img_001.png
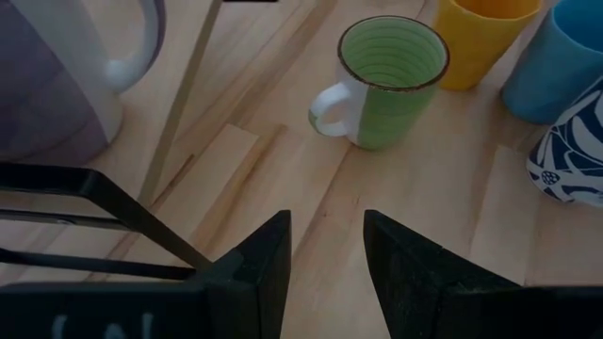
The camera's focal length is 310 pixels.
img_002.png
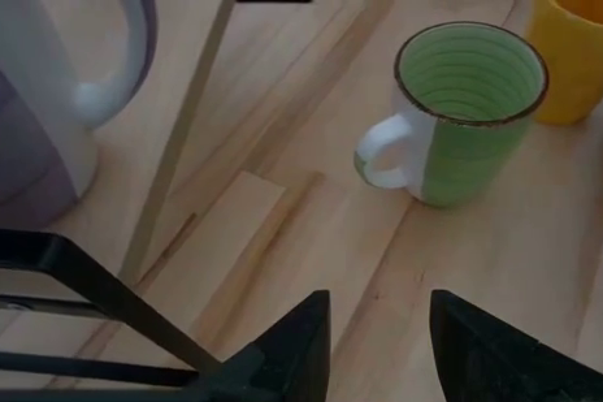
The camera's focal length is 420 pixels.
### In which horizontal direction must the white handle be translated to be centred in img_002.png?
right

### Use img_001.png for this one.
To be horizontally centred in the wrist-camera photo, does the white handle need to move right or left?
right

